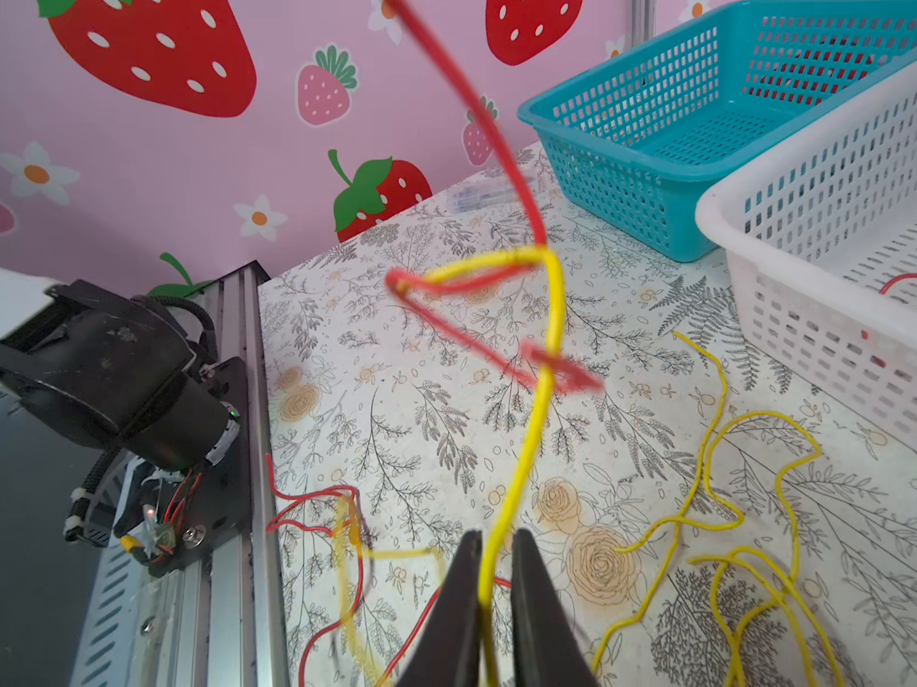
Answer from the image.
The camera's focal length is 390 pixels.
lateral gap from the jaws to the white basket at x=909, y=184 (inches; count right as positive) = 13.5
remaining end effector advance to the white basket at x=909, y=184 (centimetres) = 26.7
